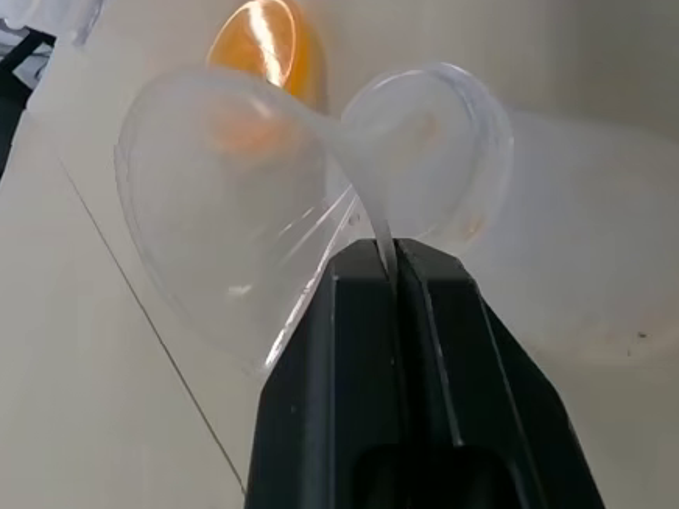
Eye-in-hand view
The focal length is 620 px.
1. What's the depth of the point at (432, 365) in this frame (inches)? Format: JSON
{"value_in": 2.6}
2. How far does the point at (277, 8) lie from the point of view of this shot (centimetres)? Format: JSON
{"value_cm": 35.8}
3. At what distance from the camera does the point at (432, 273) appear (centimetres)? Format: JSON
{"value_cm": 7.6}
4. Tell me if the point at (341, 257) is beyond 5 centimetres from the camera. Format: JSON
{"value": true}
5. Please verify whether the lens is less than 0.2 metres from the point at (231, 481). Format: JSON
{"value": false}
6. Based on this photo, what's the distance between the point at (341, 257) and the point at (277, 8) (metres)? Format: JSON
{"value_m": 0.315}
